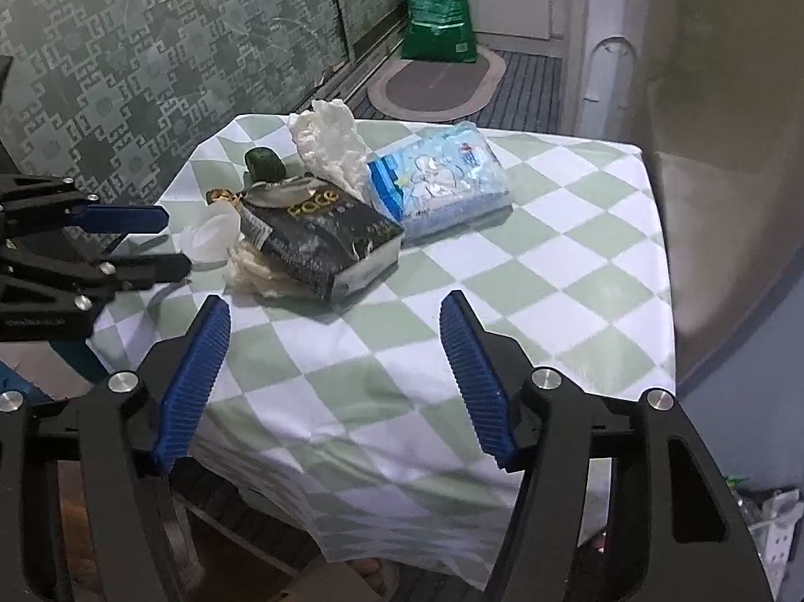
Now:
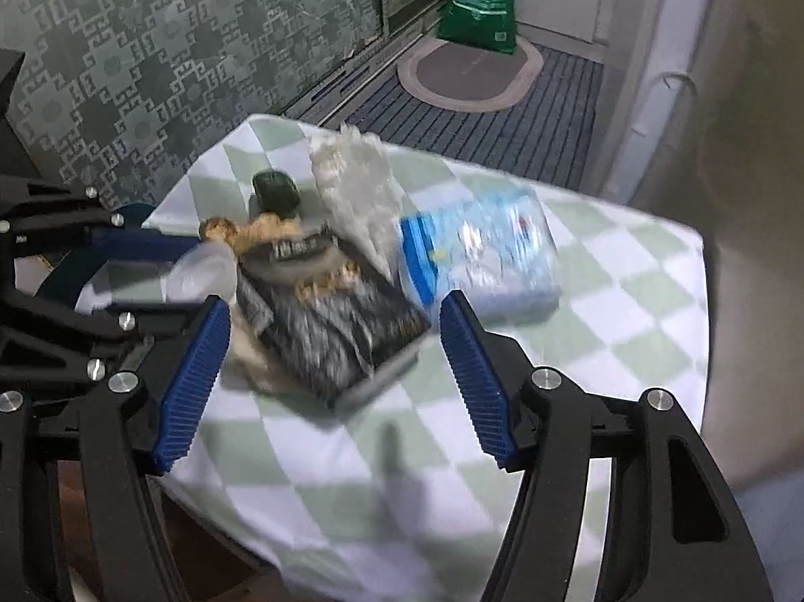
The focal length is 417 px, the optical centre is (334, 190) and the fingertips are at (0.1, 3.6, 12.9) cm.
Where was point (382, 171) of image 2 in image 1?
[348, 125]
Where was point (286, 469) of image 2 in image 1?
[296, 362]
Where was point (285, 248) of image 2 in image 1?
[276, 185]
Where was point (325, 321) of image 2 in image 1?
[314, 227]
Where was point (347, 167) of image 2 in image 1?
[321, 132]
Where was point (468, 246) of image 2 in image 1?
[425, 171]
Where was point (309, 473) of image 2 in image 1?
[317, 359]
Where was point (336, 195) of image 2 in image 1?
[313, 152]
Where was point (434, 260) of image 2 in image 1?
[399, 185]
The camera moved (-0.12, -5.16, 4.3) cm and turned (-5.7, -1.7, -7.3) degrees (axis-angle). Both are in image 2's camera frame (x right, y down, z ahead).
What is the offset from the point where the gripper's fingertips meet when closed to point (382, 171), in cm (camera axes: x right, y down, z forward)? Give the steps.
Same point in image 1: (348, 125)
Lens distortion: small
With the camera's turn undone = (348, 125) rotated by (5.7, 1.7, 7.3) degrees = (372, 85)
Parallax in y = 85 - 171 = -86 px
Pixels from centre = 85 - 190 = -105 px
Depth = (focal length · move down - pixels from centre · move ahead) / parallax = (417 · (-5.16) - (-105) · 4.3) / (-86) = (-2151.72 - (-451.5)) / (-86) = -1700.22 / (-86) = 19.8 cm
Right of the camera = (x - centre x) · depth / focal length = (382 - 334) · 19.8 / 417 = 2.3 cm
Down from the camera = (y - centre y) · depth / focal length = (171 - 190) · 19.8 / 417 = -0.9 cm
Offset = (right, down, depth) - fingertips = (2.3, -0.9, 19.8) - (0.1, 3.6, 12.9) = (2.2, -4.5, 6.9) cm
If I closed now, would that point be between the fingertips? no
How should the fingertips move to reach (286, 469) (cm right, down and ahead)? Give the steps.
Same point in image 1: (296, 362)
Lens distortion: too large to triangulate
Depth by eye ≈ 13.0 cm
Right of the camera ≈ -1.8 cm
Down from the camera ≈ 10.5 cm
Offset = (right, down, depth) - fingertips = (-1.8, 10.5, 13.0) - (0.1, 3.6, 12.9) = (-1.9, 6.9, 0.1) cm
If I closed now, would that point be between the fingertips? no
